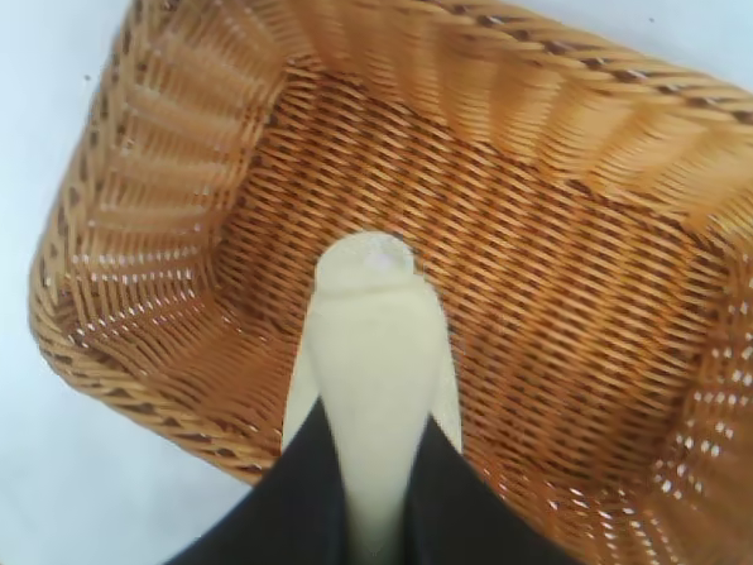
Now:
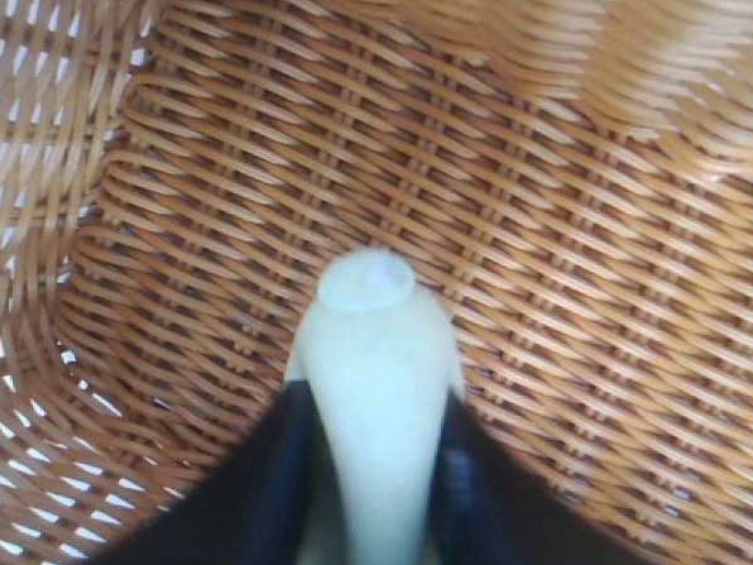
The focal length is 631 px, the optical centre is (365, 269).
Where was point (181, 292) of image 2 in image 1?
[286, 245]
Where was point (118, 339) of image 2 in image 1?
[249, 272]
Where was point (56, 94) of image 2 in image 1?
[227, 137]
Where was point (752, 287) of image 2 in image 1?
[588, 240]
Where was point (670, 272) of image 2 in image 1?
[545, 233]
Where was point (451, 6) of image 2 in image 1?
[426, 97]
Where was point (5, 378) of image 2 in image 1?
[189, 291]
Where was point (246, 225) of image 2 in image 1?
[322, 208]
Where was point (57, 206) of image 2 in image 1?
[223, 197]
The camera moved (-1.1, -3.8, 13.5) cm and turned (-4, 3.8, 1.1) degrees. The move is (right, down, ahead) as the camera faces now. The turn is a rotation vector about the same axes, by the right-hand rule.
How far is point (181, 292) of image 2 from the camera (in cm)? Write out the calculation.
Match in image 1: (286, 245)
Lens distortion: small
With the camera's turn undone = (286, 245) rotated by (4, -3.8, -1.1) degrees = (242, 202)
Parallax in y = 202 - 292 = -90 px
Pixels from centre = 202 - 269 = -67 px
Depth = (focal length * move down - pixels from centre * move ahead) / parallax = (631 * (-3.8) - (-67) * 13.5) / (-90) = (-2397.8 - (-904.5)) / (-90) = -1493.3 / (-90) = 16.6 cm
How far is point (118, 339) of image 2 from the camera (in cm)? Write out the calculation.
Match in image 1: (249, 272)
Lens distortion: small
With the camera's turn undone = (249, 272) rotated by (4, -3.8, -1.1) degrees = (204, 230)
Parallax in y = 230 - 339 = -109 px
Pixels from centre = 230 - 269 = -39 px
Depth = (focal length * move down - pixels from centre * move ahead) / parallax = (631 * (-3.8) - (-39) * 13.5) / (-109) = (-2397.8 - (-526.5)) / (-109) = -1871.3 / (-109) = 17.2 cm
